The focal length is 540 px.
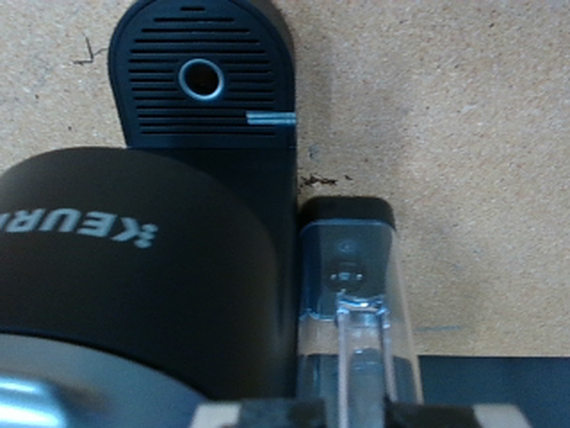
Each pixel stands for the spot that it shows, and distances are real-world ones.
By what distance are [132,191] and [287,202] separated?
0.17m

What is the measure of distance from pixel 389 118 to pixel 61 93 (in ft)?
0.78

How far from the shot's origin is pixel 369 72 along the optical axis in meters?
0.37

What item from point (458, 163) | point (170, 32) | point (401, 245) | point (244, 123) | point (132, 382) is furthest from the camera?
point (401, 245)

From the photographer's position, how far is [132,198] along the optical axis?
0.549 feet

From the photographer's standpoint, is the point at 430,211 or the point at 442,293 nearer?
the point at 430,211

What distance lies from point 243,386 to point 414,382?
186 mm

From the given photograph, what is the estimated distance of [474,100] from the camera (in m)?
0.38

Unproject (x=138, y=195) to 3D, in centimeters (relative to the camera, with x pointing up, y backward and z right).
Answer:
(0.5, -16.9, -4.8)

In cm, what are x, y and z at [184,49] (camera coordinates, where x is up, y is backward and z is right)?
(10.1, -33.7, -6.8)

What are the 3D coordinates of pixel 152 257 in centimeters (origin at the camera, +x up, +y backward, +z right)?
(-1.3, -15.5, -4.0)

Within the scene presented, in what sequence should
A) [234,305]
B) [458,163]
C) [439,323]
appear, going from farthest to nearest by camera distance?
[439,323] > [458,163] > [234,305]

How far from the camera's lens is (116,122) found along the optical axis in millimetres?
406

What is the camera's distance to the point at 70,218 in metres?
0.16

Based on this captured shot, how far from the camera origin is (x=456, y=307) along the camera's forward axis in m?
0.52

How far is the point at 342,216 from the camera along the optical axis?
0.42 m

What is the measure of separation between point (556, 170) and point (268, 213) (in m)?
0.24

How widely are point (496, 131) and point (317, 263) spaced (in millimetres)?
162

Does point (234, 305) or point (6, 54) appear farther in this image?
point (6, 54)

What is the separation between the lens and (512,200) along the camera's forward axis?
0.44 metres

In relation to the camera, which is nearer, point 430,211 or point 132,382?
point 132,382

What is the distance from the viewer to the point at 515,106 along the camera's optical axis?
1.265 ft

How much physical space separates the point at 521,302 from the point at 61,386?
481 millimetres
